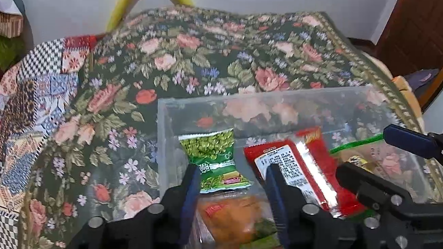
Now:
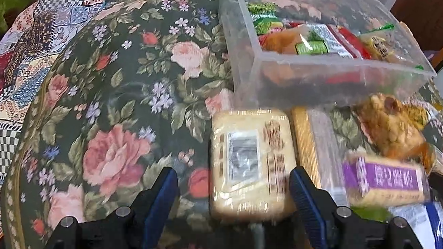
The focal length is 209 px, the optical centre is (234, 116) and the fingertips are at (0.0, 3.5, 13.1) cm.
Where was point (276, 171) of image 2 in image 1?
out of view
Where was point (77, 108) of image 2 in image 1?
[58, 244]
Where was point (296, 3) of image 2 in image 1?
[267, 109]
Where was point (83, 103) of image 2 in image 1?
[62, 241]
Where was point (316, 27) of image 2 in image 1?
[276, 159]
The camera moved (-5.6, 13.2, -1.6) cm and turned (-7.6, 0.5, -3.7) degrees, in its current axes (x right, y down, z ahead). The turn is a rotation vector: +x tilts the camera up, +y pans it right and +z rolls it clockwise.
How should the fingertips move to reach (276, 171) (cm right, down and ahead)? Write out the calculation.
Same point in image 1: out of view, so can't triangulate
Depth: about 12.5 cm
Right of the camera = (x - centre x) * depth / focal length = (276 - 234) * 12.5 / 209 = 2.5 cm
Down from the camera = (y - centre y) * depth / focal length = (171 - 116) * 12.5 / 209 = 3.3 cm
Offset = (right, down, depth) - fingertips = (2.5, 3.3, 12.5) - (0.0, 3.5, 13.1) = (2.5, -0.2, -0.6) cm
Between the fingers? maybe
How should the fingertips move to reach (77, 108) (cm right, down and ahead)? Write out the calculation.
Same point in image 1: (58, 244)
Lens distortion: too large to triangulate
Depth: about 18.0 cm
Right of the camera: about -17.2 cm
Down from the camera: about -0.9 cm
Offset = (right, down, depth) - fingertips = (-17.2, -0.9, 18.0) - (0.0, 3.5, 13.1) = (-17.2, -4.4, 4.9) cm
Between the fingers? no
